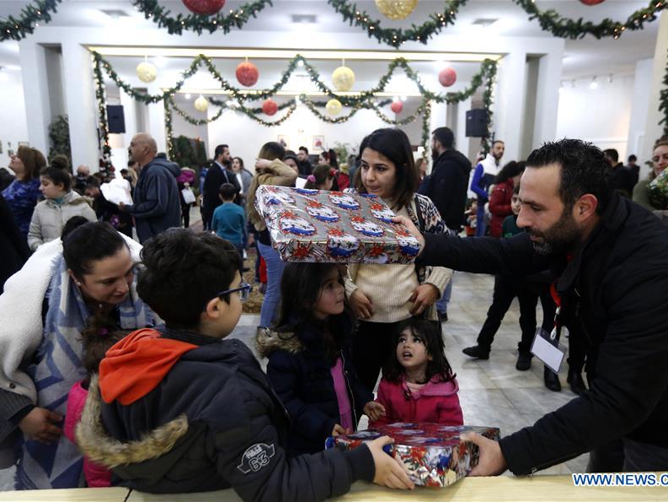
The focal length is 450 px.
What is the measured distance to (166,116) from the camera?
45.6 feet

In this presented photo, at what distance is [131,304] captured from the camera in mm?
1593

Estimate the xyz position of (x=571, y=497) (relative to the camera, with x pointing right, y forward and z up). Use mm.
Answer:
(552, 1066, -572)

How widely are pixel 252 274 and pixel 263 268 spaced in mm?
1465

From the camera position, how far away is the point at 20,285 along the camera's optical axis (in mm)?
1458

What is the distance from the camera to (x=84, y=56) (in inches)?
337

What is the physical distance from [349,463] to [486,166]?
7.21 meters

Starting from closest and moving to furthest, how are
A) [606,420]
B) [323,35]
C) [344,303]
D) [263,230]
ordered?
[606,420], [344,303], [263,230], [323,35]

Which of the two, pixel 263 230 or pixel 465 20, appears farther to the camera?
pixel 465 20

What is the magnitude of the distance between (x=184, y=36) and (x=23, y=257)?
7012 millimetres

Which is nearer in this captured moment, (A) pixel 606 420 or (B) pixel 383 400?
(A) pixel 606 420

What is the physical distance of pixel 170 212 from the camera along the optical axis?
4.41 m

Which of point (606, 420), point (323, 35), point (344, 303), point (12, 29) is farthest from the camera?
point (323, 35)

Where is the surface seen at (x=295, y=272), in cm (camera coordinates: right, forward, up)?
(-15, 170, -8)

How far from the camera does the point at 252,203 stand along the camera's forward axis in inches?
137

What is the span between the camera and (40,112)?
8.50 m

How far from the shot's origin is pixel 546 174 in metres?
1.29

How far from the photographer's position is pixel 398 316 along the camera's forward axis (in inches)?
79.3

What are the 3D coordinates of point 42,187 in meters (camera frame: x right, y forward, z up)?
(-2.36, 3.63, 0.51)

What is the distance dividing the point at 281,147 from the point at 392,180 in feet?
8.76

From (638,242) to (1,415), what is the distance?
1.97 metres

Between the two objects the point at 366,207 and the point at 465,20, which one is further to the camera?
the point at 465,20

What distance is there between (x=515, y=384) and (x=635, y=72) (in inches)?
511
